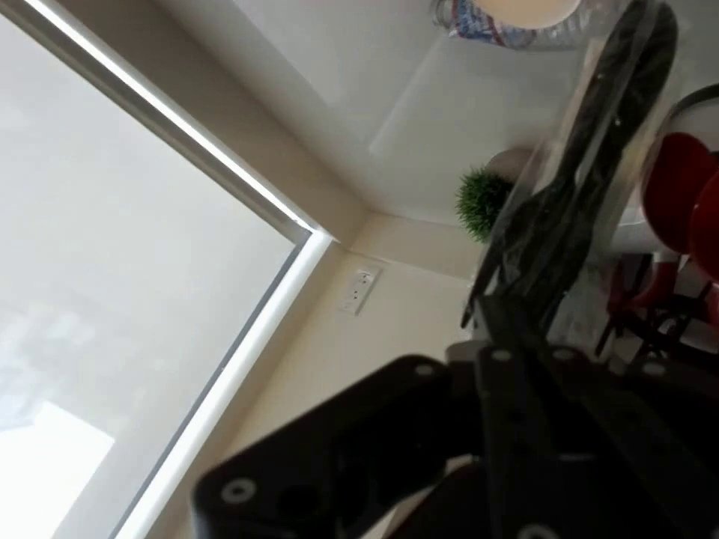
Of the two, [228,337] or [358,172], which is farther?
[228,337]

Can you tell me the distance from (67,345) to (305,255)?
45.2cm

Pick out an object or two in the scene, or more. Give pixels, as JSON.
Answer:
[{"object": "white sachet", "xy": [583, 175]}]

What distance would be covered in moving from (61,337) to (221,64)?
0.536 metres

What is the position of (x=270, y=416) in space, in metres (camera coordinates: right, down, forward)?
(-0.167, 0.280, 1.056)

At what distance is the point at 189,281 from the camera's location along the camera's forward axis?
41.87 inches

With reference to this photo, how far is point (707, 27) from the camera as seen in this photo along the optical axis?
38.8cm

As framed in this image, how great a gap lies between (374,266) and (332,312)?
0.122 m

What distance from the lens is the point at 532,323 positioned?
14.5 cm

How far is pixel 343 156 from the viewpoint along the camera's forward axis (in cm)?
98.6

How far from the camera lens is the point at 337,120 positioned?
0.874 metres

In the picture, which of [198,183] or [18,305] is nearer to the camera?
[18,305]

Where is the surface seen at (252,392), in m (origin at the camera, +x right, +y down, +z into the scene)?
(-0.208, 0.242, 1.094)

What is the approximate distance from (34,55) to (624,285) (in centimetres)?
90.0

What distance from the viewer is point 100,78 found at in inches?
36.35

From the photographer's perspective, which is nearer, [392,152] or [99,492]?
[392,152]

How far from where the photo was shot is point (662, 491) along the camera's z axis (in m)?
0.075

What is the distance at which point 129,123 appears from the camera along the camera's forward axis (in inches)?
37.75
